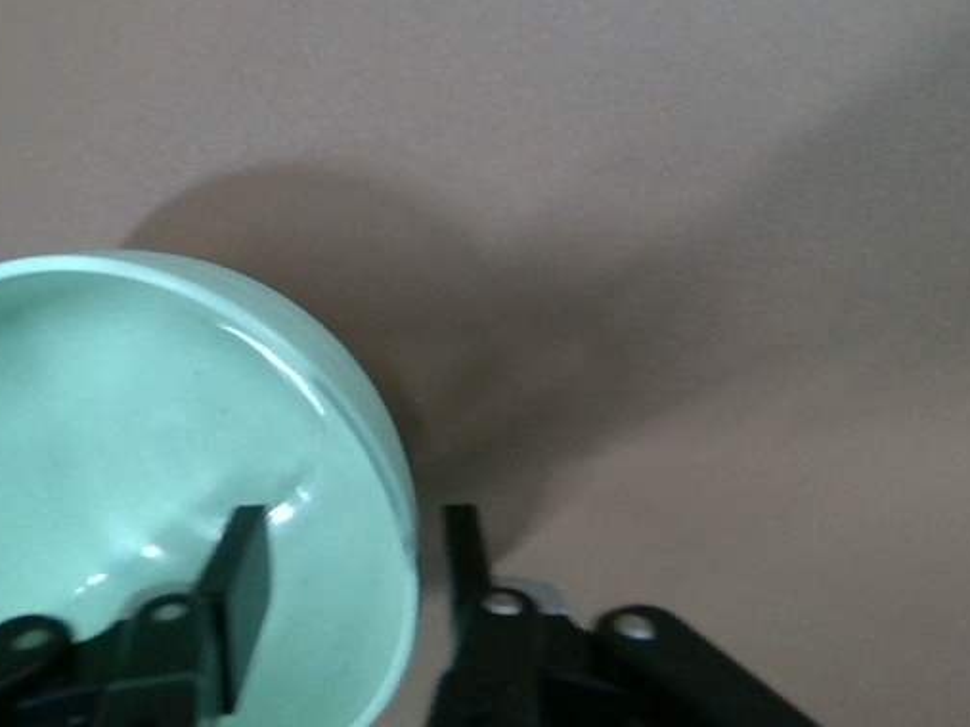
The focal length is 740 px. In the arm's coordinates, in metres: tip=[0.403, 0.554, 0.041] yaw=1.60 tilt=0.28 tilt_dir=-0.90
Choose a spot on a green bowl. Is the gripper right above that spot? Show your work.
Green bowl: pixel (66, 419)
Where the gripper would land: (370, 506)
Error right in the image ≈ -0.078 m
Error up in the image ≈ 0.017 m
Image right, in the arm's axes = (cos(yaw), sin(yaw)) = (cos(1.60), sin(1.60)) = (-0.029, 1.000)
Image up, in the arm's axes = (-sin(yaw), cos(yaw)) = (-1.000, -0.029)
Move = error right × image right + error up × image up = -0.078 × (-0.029, 1.000) + 0.017 × (-1.000, -0.029) = (-0.015, -0.078) m
Goal = tip + move = (0.403, 0.554) + (-0.015, -0.078) = (0.388, 0.476) m
Distance to move = √((-0.015)² + (-0.078)²) = 0.079 m
Lined up (within 0.02 m)? 0.079 ≥ 0.02, so no
